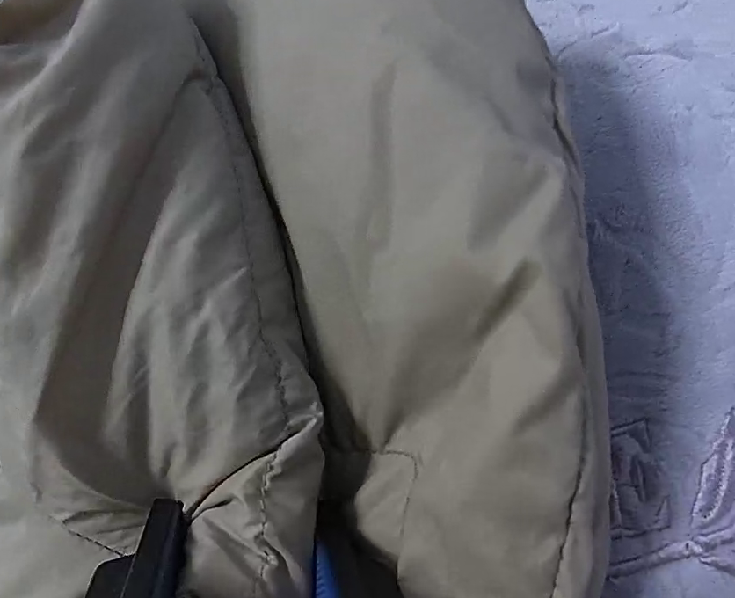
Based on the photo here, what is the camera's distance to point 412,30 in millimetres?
98

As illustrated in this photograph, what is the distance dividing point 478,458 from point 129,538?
0.247ft

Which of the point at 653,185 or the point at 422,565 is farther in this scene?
the point at 653,185

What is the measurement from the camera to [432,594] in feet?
0.283

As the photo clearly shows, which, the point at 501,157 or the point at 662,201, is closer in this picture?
the point at 501,157

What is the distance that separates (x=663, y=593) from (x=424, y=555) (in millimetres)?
84

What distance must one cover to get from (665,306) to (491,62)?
0.076m

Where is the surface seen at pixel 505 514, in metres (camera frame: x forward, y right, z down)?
(0.084, 0.024, 0.035)

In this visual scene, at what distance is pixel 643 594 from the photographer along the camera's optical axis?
11.9 cm

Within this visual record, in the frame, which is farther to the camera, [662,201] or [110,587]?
[662,201]

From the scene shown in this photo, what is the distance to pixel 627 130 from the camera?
5.42 inches

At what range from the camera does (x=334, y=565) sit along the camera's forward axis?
3.46 inches

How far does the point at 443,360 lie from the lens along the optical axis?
0.096 m

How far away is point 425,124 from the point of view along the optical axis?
3.79 inches

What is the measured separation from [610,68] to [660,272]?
0.204 ft

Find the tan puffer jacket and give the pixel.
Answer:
[224, 276]

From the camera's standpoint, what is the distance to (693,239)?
0.125 m

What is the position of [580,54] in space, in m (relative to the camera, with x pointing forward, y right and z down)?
(0.147, 0.069, -0.076)
